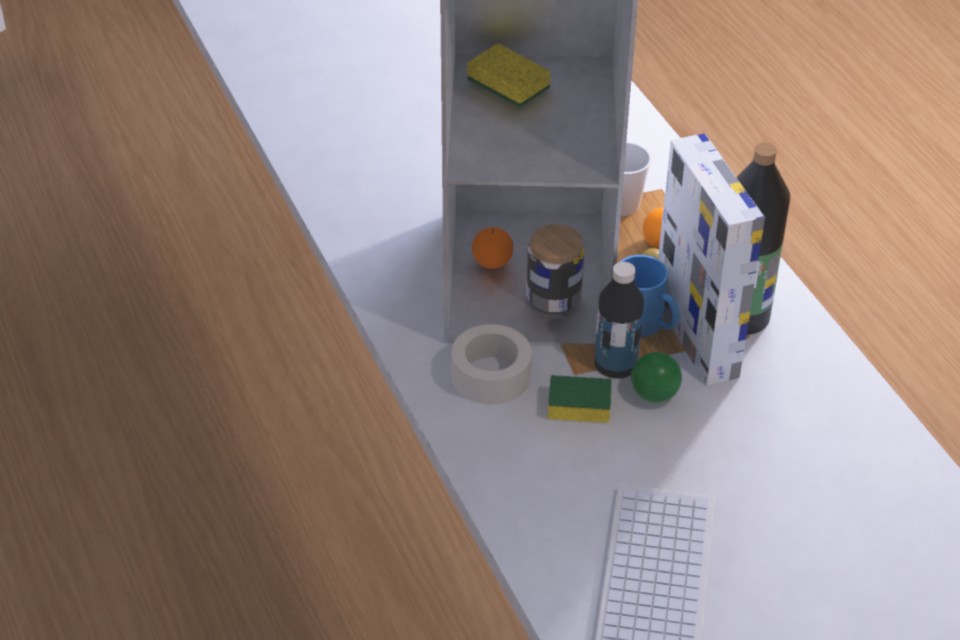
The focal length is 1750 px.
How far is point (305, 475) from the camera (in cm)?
316.4
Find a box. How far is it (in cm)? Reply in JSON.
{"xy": [709, 256], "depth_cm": 237.1}
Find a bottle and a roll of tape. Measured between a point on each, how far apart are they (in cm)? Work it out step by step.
Bottle: at (619, 324), depth ≈ 242.7 cm
Roll of tape: at (491, 381), depth ≈ 243.1 cm
Gap across the image ≈ 19.5 cm
Depth gap = 243.1 - 242.7 = 0.4 cm
Total distance = sqrt(gap across the image^2 + depth gap^2) = sqrt(19.5^2 + 0.4^2) = 19.5 cm
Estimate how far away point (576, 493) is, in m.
2.35
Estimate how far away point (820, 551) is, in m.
2.28
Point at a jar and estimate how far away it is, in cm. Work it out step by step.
Position in the image: (555, 268)
Edge pixels: (553, 311), (556, 224)
Apparent span = sqrt((556 - 553)^2 + (311 - 224)^2) = 87 px
Actual span ≈ 12.8 cm
Depth = focal length * actual span / apparent span = 1750 * 12.8 / 87 = 257.5 cm
